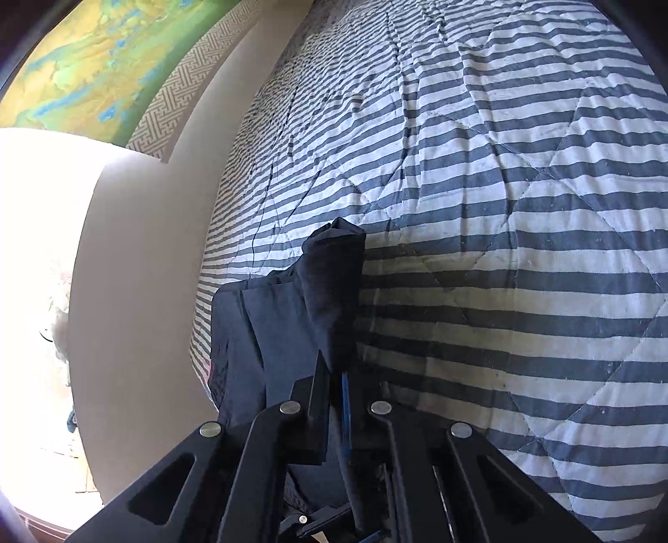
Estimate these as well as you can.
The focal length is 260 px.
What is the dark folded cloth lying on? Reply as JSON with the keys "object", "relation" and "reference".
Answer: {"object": "dark folded cloth", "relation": "on", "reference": "striped quilt"}
Give an estimate of the distance between point (380, 427) and the quilt located at (501, 208). Reply in plain English.
Answer: approx 0.130 m
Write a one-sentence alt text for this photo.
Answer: A robot gripper reaches toward a dark piece of folded cloth on a striped, quilted bed cover.
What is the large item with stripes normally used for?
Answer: Covering a bed
Tell me the distance from the viewpoint to point (175, 384). Reply in plain English.
Answer: It's 0.666 m away.
What's the distance from my viewpoint to the quilt located at (501, 208)? Reply in plain English.
Answer: 0.122 m.
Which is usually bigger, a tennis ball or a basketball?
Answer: A basketball
If I'm looking through this camera, how far away is point (216, 89)? Reply in plain English.
Answer: 0.626 m from the camera.
